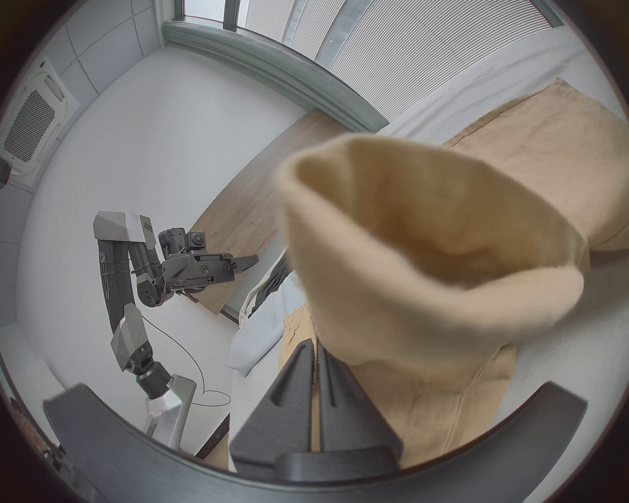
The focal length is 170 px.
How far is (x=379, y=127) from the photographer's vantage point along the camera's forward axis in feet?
3.115

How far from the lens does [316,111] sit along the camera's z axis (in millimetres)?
1033

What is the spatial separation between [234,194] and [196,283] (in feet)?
2.583

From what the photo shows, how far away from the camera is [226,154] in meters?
0.878

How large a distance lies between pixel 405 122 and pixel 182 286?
845mm

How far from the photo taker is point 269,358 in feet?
0.896

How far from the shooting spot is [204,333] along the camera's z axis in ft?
2.608

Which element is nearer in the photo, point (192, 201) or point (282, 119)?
point (192, 201)

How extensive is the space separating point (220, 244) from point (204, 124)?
0.833m

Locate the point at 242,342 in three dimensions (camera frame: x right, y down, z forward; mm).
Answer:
(-165, 209, 348)

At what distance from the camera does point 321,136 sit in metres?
1.029

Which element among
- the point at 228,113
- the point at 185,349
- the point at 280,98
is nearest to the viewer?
the point at 185,349

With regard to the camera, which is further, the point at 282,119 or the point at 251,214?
the point at 282,119

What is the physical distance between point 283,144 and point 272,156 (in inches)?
4.76

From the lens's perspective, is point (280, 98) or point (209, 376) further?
point (280, 98)

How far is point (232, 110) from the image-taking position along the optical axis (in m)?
0.890

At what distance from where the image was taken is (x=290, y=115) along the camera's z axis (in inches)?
40.70

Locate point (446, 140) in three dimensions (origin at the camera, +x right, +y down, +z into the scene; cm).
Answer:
(22.5, -18.8, 20.6)

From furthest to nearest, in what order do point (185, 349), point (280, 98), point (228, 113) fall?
point (280, 98) > point (228, 113) > point (185, 349)

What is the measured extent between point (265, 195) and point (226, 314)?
26.83 inches

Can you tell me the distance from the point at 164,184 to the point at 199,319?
80.0 cm

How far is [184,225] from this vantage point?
0.792m

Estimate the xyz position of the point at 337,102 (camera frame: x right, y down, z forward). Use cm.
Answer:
(16.3, -100.5, 90.5)
